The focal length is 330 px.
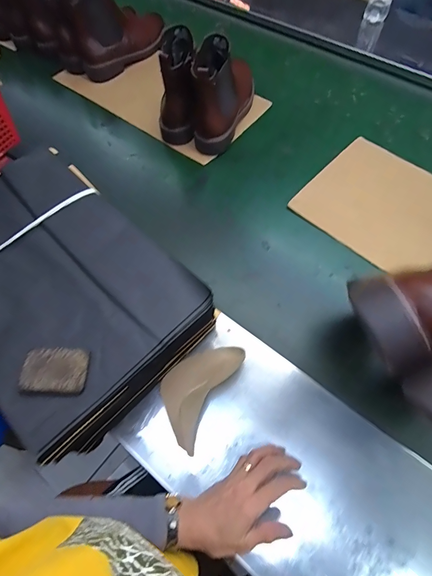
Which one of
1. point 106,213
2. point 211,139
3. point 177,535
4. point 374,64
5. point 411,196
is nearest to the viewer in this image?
point 177,535

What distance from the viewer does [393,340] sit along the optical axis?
261 mm

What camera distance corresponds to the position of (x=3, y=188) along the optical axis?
1.560 ft

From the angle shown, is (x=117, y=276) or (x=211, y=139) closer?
(x=117, y=276)

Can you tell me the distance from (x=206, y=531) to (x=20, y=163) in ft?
1.806

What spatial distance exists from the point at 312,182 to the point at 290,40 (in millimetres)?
522

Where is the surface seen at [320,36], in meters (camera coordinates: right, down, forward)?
(0.294, -0.707, 0.935)

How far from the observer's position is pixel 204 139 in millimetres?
674

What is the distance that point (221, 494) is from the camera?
1.237 feet

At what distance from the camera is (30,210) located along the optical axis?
492 mm

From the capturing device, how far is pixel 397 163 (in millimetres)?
607

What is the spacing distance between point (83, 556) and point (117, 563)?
0.027 m

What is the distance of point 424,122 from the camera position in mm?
729

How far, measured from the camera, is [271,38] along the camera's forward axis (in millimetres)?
895

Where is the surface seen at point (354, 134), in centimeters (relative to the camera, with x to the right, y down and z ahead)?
(29.9, -33.2, 71.6)

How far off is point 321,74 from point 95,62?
21.31 inches

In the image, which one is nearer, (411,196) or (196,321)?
(196,321)

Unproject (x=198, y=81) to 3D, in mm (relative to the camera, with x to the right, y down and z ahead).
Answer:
(-31, -360, 578)

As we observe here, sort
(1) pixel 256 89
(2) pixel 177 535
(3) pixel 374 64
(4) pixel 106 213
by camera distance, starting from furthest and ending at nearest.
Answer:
(3) pixel 374 64, (1) pixel 256 89, (4) pixel 106 213, (2) pixel 177 535

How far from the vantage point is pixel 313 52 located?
0.857 metres

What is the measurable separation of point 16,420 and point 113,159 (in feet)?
1.745

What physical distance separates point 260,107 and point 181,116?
0.683ft

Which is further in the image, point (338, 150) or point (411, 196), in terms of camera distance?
point (338, 150)
